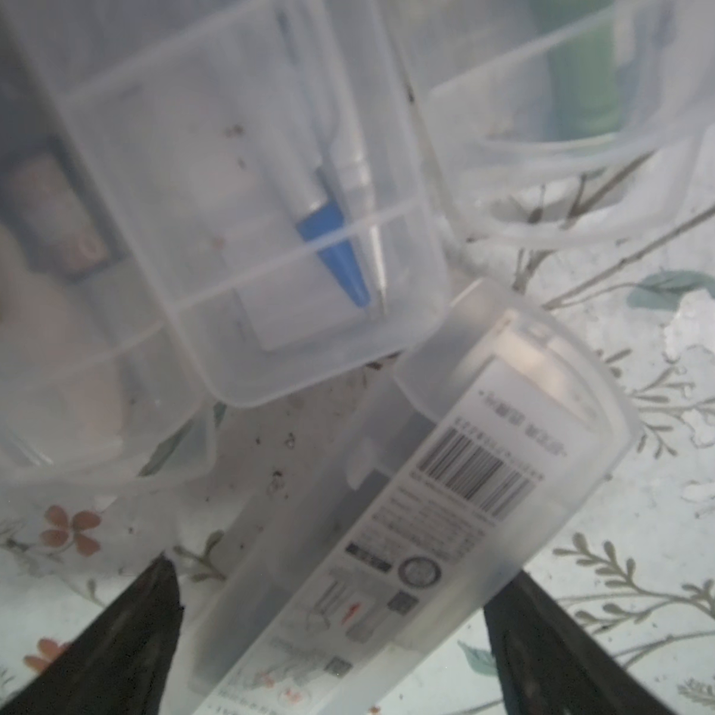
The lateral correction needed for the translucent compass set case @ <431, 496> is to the right.
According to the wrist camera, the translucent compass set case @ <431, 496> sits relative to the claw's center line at three centimetres up.
